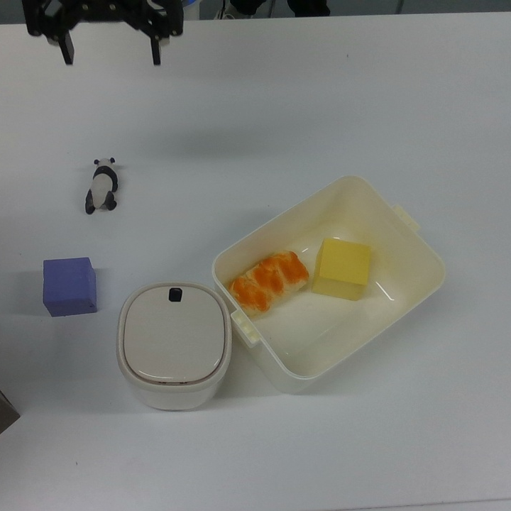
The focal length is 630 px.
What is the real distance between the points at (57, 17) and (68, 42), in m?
0.029
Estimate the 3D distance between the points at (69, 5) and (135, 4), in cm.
6.2
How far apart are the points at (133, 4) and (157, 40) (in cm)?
5.0
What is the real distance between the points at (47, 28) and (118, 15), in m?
0.083
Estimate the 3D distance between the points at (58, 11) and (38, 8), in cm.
3.0
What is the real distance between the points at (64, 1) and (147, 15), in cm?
8.0
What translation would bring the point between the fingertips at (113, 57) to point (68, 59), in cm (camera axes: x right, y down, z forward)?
-4.5, 0.6, -1.1
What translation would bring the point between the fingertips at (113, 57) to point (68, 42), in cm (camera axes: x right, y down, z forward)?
-4.4, -1.0, -1.8
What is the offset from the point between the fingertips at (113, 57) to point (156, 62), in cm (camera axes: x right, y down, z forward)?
4.7, 0.9, -1.1
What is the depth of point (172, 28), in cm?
61.5
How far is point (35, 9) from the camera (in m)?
0.598
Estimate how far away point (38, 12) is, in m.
0.601
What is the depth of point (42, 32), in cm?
62.5
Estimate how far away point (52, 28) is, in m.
0.626
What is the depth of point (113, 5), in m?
0.582
